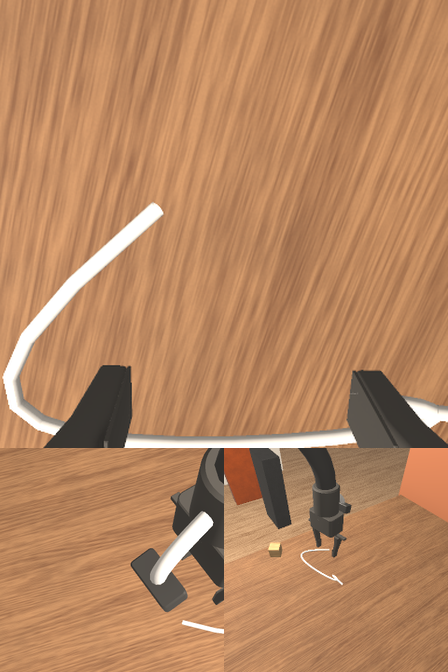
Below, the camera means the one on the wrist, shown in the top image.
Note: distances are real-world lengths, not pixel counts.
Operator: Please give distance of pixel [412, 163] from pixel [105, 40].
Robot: Looks like 0.102 meters.
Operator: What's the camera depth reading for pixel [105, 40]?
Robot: Maybe 0.130 meters.
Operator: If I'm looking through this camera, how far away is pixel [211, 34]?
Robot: Estimated at 0.131 meters.
